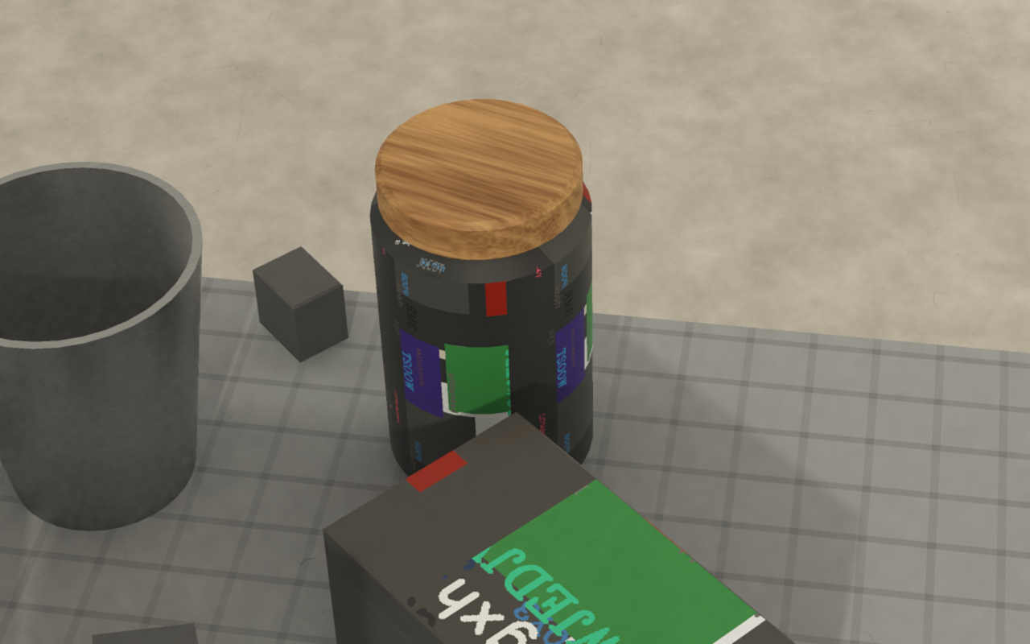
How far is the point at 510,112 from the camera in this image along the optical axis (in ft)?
2.329

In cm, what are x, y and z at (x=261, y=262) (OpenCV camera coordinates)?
(-19.9, -4.7, 181.3)

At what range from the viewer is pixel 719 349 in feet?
2.648

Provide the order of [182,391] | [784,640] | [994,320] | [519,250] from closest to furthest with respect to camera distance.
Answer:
[784,640]
[519,250]
[182,391]
[994,320]

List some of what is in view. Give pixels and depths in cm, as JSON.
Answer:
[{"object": "jar", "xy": [483, 278], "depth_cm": 68.2}]

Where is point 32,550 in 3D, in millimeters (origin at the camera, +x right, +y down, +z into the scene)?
(-156, 74, 747)

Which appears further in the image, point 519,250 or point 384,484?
point 384,484

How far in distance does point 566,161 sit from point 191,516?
176mm

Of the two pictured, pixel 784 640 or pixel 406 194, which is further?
pixel 406 194

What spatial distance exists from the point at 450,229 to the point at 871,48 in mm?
1381

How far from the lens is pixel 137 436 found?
723 millimetres

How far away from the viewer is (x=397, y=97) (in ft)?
6.449

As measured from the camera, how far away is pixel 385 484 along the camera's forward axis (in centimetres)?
76.4

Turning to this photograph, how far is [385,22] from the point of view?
204.5cm

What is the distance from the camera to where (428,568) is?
636mm

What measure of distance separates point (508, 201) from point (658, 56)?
1339 millimetres

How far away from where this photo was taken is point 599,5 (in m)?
2.057

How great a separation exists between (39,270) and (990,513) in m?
0.319
